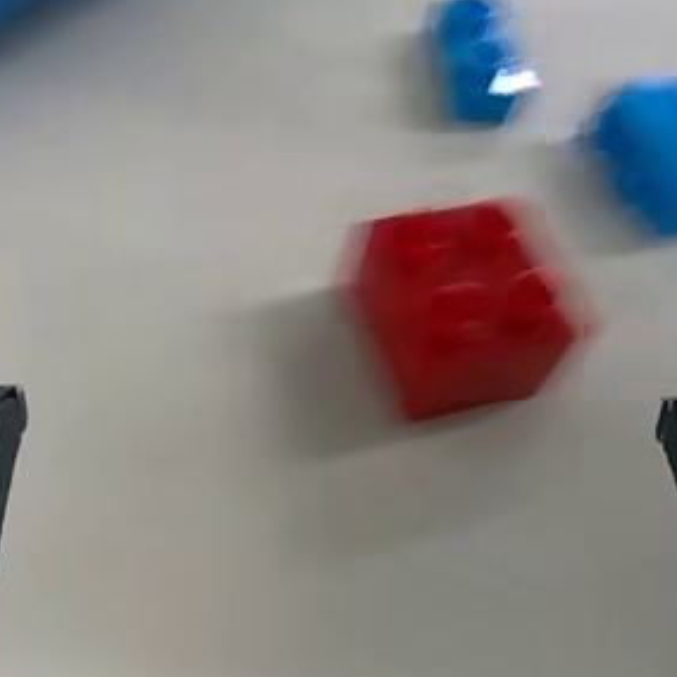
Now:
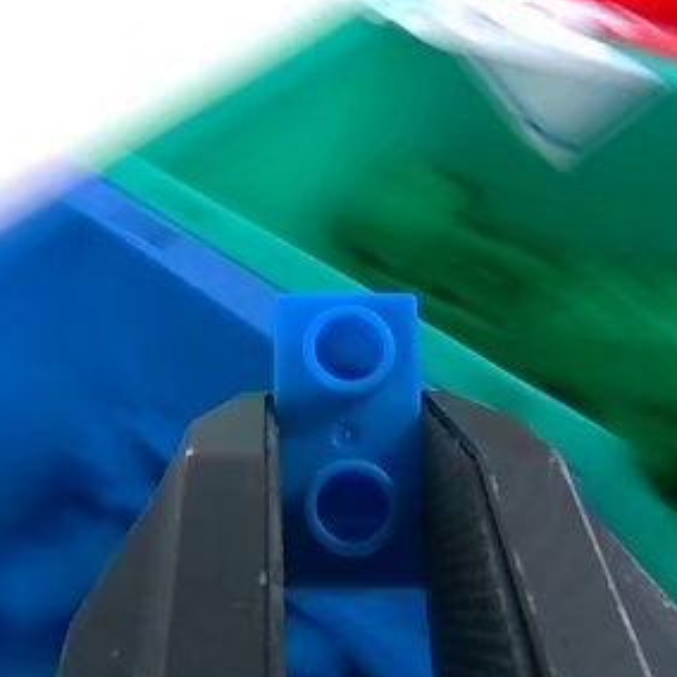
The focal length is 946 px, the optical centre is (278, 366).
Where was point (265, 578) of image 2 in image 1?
on the gripper
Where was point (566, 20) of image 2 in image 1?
out of view
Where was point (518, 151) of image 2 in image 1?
out of view
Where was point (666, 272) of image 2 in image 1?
out of view
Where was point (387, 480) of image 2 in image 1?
moved
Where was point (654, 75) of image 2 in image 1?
out of view
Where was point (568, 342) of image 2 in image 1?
out of view
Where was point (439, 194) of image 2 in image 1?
out of view
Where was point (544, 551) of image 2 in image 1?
on the gripper
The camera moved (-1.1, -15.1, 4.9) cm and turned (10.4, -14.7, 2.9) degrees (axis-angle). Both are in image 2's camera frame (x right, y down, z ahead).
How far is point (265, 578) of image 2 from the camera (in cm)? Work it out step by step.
Same point in image 1: it moves with the camera, so can't triangulate
Depth ~ 6.4 cm
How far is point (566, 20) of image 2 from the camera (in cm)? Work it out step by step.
Same point in image 1: out of view, so can't triangulate
Depth ~ 26.2 cm
